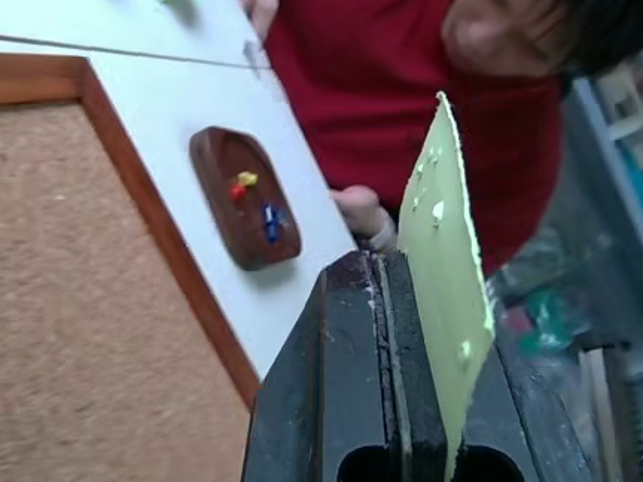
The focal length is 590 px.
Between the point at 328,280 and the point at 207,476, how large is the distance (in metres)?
0.163

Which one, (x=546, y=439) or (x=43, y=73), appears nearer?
(x=546, y=439)

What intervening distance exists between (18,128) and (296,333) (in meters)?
0.165

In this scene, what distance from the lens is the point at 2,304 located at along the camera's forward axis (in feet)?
0.541

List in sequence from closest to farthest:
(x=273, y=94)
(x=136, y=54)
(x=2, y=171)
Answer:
(x=2, y=171)
(x=136, y=54)
(x=273, y=94)

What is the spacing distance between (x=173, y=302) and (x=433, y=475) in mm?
195

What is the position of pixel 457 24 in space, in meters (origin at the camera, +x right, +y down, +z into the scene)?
(0.159, -0.254, 0.677)

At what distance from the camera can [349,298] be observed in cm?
7.6

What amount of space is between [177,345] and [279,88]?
0.548m

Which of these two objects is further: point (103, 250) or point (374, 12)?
point (374, 12)

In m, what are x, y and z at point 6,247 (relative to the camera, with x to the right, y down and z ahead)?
(-0.093, 0.002, 0.174)

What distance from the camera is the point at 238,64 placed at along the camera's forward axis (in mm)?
599

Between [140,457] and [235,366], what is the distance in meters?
0.078

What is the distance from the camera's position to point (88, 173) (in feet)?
0.735

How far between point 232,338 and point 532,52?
0.496 m

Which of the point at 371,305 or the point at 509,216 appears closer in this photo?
the point at 371,305

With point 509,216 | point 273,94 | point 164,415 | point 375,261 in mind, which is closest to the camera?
point 375,261

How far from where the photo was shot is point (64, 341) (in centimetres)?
18.0

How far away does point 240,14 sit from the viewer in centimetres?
70.1

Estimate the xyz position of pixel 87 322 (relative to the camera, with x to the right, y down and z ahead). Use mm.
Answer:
(-76, 26, 192)

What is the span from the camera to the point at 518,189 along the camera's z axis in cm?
82.0

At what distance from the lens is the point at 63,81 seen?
228 millimetres

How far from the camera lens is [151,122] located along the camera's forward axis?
1.063 feet
